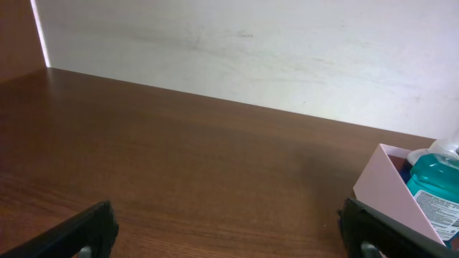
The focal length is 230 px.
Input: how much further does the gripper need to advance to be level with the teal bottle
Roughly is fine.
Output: 13 cm
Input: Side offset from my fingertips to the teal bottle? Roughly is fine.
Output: 22 cm to the right
